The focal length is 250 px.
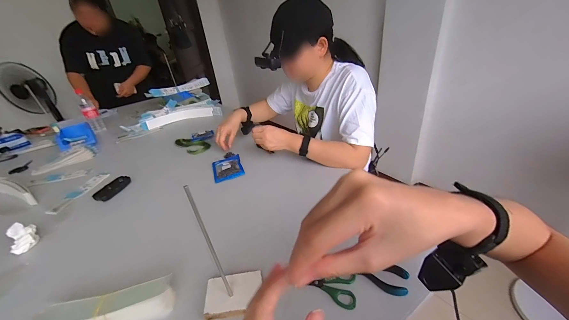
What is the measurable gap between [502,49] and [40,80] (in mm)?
2879

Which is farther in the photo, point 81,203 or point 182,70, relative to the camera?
point 182,70

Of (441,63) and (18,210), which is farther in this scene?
(441,63)

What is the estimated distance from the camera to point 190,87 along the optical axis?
1602 millimetres

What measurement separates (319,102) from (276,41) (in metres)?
0.241

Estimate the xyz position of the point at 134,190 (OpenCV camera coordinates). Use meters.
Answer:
(-0.478, 0.097, 0.783)

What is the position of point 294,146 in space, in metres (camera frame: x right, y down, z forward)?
(0.030, -0.043, 0.769)

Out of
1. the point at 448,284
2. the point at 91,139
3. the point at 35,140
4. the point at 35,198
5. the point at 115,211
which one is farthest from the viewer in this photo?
the point at 35,140

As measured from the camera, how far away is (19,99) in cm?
186.6

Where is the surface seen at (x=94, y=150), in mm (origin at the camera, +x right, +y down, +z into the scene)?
(-792, -41, 1029)

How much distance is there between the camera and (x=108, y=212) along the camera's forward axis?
27.09 inches

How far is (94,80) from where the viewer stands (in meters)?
1.681

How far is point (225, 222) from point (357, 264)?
54.2 centimetres

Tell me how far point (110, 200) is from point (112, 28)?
1.448m

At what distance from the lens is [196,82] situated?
1609 millimetres

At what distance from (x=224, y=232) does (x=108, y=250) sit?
250mm

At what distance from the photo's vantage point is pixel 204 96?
167.1 centimetres

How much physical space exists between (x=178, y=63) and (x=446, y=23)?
85.44 inches

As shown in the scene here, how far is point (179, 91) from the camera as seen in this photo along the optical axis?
1575 mm

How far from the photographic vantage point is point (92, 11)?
1477 mm

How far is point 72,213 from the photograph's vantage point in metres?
0.695

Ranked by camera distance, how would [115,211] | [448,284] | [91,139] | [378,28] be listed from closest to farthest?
1. [448,284]
2. [115,211]
3. [91,139]
4. [378,28]

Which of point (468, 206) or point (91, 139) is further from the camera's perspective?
point (91, 139)
